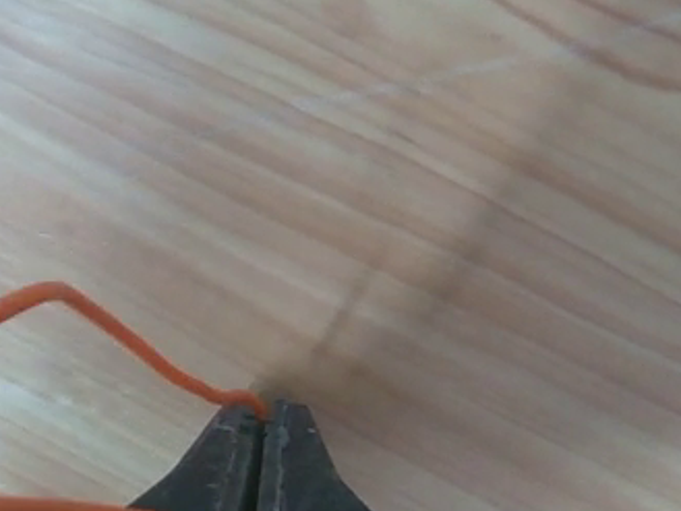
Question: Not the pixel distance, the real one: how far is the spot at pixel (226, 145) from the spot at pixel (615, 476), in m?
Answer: About 0.082m.

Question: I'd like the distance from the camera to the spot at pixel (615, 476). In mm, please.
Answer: Approximately 146mm.

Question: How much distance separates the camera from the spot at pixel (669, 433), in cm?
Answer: About 14.2cm.

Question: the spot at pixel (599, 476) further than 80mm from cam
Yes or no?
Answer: Yes

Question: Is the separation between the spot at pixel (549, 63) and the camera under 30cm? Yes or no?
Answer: Yes

